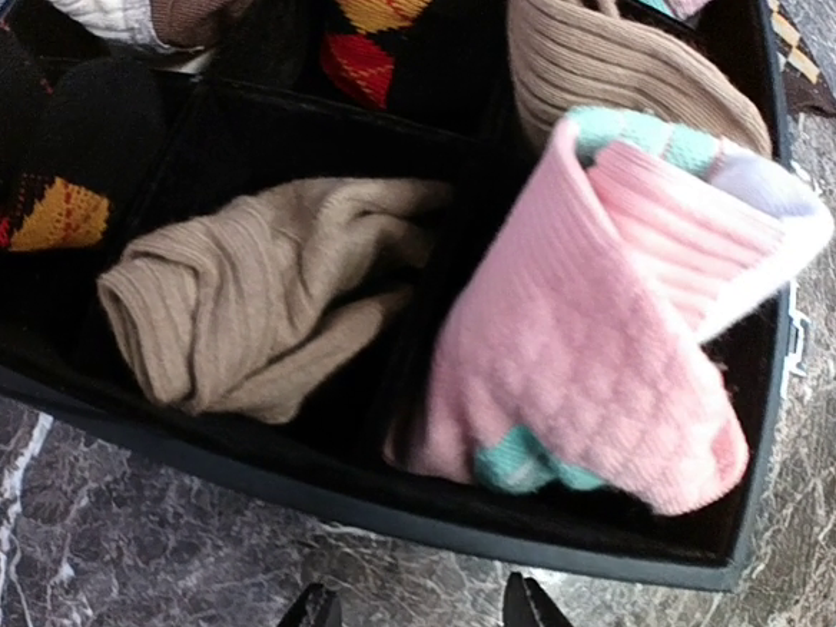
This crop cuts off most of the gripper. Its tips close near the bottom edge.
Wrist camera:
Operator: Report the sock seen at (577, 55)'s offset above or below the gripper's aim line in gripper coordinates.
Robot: 11 centimeters up.
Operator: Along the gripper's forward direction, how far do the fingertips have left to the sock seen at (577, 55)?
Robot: Approx. 5 centimeters.
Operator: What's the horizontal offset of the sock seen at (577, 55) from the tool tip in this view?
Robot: 3 centimeters right.
